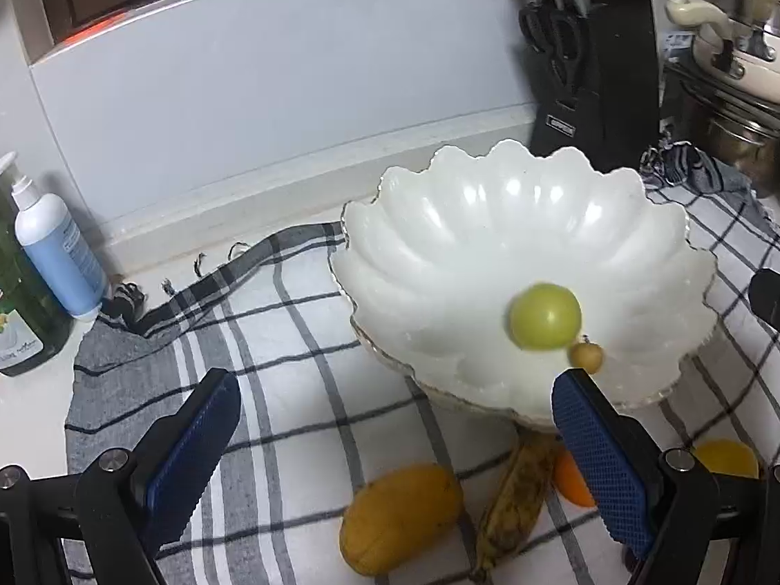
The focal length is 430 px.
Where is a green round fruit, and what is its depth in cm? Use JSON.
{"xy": [544, 317], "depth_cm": 27.4}
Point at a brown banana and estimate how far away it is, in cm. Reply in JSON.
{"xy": [515, 506], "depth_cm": 19.2}
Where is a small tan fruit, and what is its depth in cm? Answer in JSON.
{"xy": [586, 354], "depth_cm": 26.6}
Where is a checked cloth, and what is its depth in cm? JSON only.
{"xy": [290, 396], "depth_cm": 28.6}
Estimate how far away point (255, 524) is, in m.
0.213
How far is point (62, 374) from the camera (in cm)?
30.4
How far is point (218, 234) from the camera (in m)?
0.422
